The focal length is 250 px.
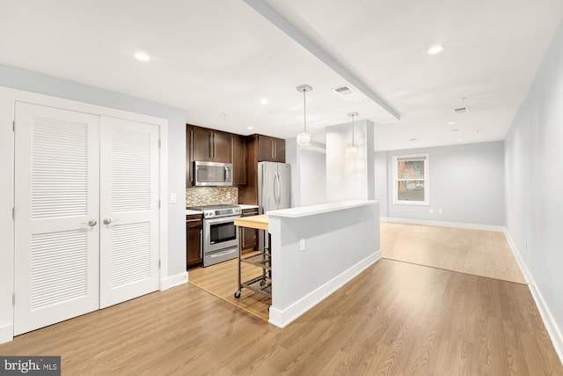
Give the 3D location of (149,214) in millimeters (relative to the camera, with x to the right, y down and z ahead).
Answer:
(-1654, 330, 3111)

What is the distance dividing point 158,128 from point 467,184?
7.92 meters

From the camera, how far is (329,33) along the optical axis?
6.23 ft

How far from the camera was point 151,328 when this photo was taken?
2.35 metres

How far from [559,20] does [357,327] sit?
2.84 m

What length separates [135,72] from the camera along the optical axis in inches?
93.0

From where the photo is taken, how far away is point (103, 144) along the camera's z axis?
2.73m

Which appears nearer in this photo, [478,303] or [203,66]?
[203,66]

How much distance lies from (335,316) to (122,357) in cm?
188

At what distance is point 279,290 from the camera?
2379mm

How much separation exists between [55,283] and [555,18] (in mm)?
4693

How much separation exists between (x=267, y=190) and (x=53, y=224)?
331 cm

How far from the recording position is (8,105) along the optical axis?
7.21 feet

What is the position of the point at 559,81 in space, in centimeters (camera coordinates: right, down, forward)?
(209, -80, 188)

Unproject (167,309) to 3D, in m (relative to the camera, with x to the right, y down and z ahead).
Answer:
(-1.24, 1.32, 2.71)

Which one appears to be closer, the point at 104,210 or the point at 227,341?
the point at 227,341

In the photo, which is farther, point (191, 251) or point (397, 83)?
point (191, 251)

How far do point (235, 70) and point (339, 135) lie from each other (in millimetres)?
2634

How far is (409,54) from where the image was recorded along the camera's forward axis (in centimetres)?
218

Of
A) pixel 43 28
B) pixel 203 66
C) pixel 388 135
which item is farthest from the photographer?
pixel 388 135

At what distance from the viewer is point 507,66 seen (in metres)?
2.44

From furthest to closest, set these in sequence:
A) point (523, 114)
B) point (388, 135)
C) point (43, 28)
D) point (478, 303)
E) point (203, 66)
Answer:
point (388, 135) > point (523, 114) > point (478, 303) > point (203, 66) > point (43, 28)

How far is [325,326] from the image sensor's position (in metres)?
2.34
